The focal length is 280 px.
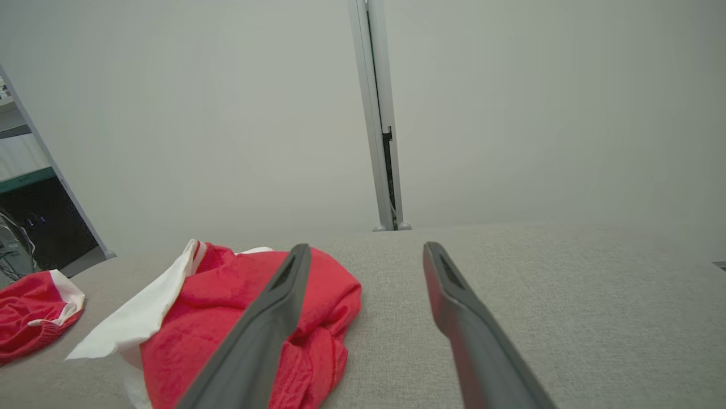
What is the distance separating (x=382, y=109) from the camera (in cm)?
66.4

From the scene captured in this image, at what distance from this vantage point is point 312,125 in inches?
27.10

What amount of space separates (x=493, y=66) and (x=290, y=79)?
45.3cm

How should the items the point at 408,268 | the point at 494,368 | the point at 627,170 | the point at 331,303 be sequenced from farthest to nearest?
1. the point at 627,170
2. the point at 408,268
3. the point at 331,303
4. the point at 494,368

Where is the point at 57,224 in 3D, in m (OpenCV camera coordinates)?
(-1.665, -0.020, 1.438)

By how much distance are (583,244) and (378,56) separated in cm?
53.9

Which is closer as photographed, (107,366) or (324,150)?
(107,366)

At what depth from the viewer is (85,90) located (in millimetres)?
698

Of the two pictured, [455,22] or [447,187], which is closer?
[455,22]

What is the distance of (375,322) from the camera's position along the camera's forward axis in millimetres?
286

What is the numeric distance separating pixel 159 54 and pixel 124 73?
117mm

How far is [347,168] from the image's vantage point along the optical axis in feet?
2.386

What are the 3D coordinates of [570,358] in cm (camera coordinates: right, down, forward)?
(17.0, 10.8, 22.6)

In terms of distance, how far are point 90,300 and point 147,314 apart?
0.354 meters

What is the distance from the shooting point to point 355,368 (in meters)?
0.241

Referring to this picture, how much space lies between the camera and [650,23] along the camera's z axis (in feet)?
1.683

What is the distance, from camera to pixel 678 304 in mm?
259

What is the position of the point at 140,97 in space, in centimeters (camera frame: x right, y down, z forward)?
(-57.6, -33.3, 69.7)

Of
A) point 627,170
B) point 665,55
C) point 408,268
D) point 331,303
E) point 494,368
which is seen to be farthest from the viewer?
point 627,170

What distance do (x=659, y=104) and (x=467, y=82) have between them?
416mm

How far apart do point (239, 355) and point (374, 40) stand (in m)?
0.697

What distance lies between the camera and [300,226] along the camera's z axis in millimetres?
817

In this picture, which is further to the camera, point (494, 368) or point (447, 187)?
point (447, 187)
